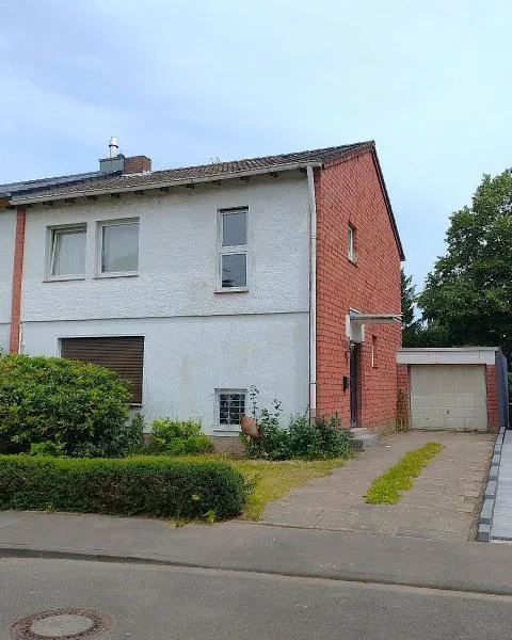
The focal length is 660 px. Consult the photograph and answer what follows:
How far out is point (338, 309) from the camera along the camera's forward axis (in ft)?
47.2

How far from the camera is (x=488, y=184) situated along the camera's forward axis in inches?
1112

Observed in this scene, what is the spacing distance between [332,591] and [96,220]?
11.7 meters

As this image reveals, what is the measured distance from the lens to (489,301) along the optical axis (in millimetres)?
26219

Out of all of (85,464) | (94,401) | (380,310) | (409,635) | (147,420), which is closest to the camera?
(409,635)

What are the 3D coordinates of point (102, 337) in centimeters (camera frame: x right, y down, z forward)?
(-348, 40, 1504)

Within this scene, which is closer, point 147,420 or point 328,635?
point 328,635

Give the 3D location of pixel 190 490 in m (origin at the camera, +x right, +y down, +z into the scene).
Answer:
(-0.77, 2.01, 7.81)

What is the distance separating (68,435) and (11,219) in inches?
285

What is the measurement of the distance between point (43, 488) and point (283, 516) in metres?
3.14

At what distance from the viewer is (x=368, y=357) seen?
1731 cm

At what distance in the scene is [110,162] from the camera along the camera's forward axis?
2280 centimetres

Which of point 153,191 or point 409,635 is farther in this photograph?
point 153,191

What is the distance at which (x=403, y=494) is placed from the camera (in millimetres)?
9039

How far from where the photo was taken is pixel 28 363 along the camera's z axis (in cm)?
1280

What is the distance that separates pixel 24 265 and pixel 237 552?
37.5 ft

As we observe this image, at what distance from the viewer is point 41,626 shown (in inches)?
186

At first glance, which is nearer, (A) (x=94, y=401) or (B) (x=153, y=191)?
(A) (x=94, y=401)

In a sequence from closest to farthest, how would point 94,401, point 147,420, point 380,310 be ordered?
1. point 94,401
2. point 147,420
3. point 380,310

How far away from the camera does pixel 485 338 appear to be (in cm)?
2758

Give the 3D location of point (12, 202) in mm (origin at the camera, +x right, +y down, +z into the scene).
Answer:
(-5834, -2821, 15852)

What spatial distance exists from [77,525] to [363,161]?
12473 millimetres

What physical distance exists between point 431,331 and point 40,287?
20374 millimetres
